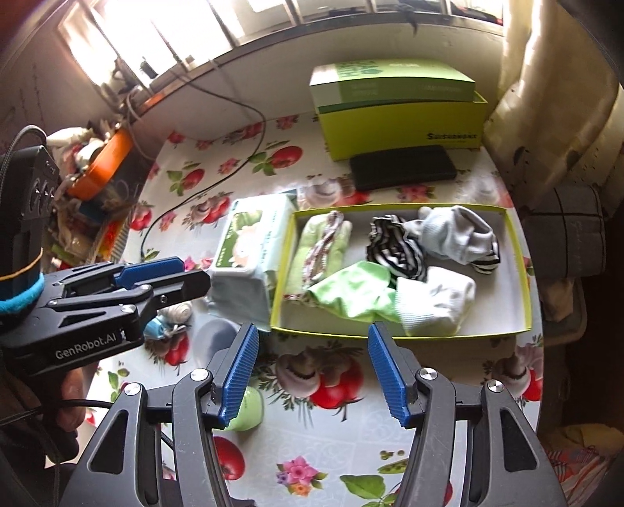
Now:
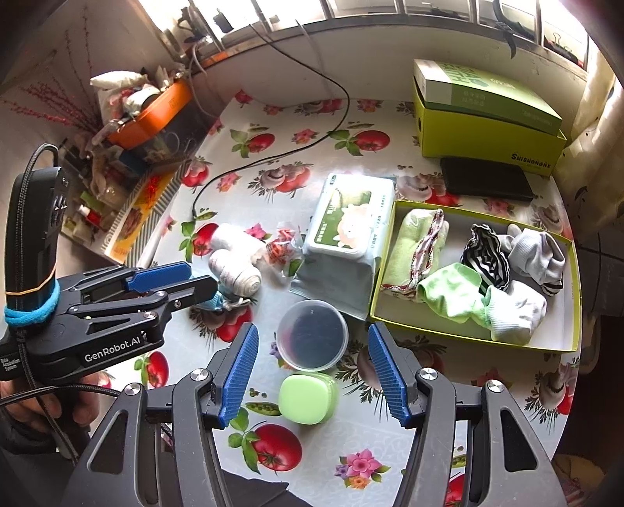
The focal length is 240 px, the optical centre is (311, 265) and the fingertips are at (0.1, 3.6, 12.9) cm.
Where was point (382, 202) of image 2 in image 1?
[273, 218]
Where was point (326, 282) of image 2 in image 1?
[235, 301]
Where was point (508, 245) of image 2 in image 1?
[417, 230]
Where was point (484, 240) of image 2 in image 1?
[390, 231]
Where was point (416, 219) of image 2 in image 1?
[313, 226]
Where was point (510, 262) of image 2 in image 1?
[423, 247]
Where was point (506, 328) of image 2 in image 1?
[418, 320]
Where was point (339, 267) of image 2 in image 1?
[240, 285]
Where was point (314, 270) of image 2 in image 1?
[224, 291]
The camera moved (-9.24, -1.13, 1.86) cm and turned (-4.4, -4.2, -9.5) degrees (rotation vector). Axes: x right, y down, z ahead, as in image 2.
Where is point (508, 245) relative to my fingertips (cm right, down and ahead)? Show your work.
Match in image 1: (417, 230)
Lens distortion: too large to triangulate
Estimated depth ≈ 21.1 cm
Right of the camera ≈ 23.2 cm
Down from the camera ≈ -2.3 cm
From the fingertips = (right, down, depth) − fingertips = (23.2, -2.3, 21.1) − (0.1, 3.6, 12.9) = (23.1, -5.9, 8.2) cm
Would the fingertips close on that exact spot? no
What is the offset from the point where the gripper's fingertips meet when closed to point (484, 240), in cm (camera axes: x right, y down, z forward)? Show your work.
Match in image 1: (390, 231)
Lens distortion: too large to triangulate
Estimated depth ≈ 23.1 cm
Right of the camera ≈ 20.6 cm
Down from the camera ≈ -3.0 cm
From the fingertips = (right, down, depth) − fingertips = (20.6, -3.0, 23.1) − (0.1, 3.6, 12.9) = (20.5, -6.6, 10.2) cm
Would the fingertips close on that exact spot? no
